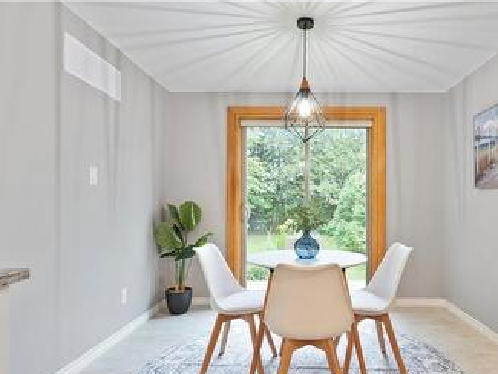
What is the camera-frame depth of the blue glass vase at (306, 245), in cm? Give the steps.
Edge pixels: (306, 231), (306, 259)
Real size across the view ≈ 18.0 cm
Size in the image = 259 - 231 = 28 px
Focal length ≈ 390 px
Distance = focal length · real size / size in the image = 390 · 18.0 / 28 = 250.7 cm
